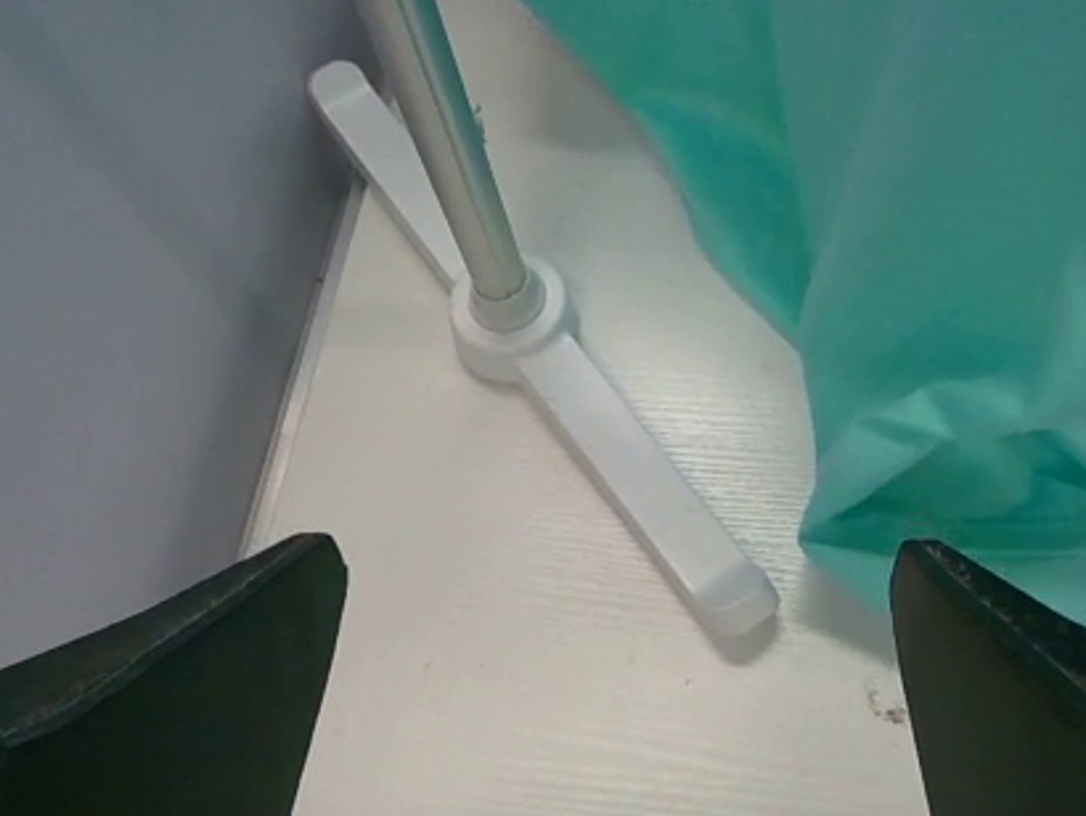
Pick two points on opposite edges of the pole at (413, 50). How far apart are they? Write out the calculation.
Real size ≈ 2.2 cm
Edges: (381, 63), (445, 38)
Apparent size = √((445 − 381)² + (63 − 38)²) = 69 px
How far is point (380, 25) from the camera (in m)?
0.31
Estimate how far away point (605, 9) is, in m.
0.48
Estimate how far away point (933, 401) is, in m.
0.37
